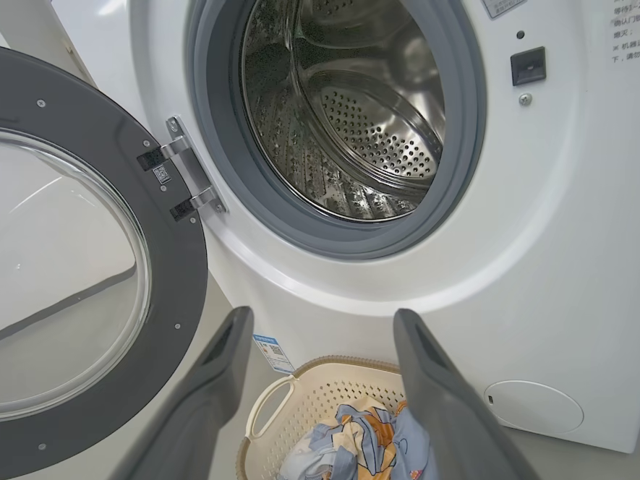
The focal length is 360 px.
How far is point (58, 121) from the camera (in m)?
0.371
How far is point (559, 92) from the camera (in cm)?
23.6
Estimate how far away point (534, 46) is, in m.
0.228
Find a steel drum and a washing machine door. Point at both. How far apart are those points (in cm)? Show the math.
Steel drum: at (357, 130), depth ≈ 66.7 cm
Washing machine door: at (173, 303), depth ≈ 49.0 cm
Difference across the image ≈ 41.3 cm
Depth difference = 66.7 − 49.0 = 17.7 cm
Total distance = √(difference across the image² + depth difference²) = √(41.3² + 17.7²) = 44.9 cm
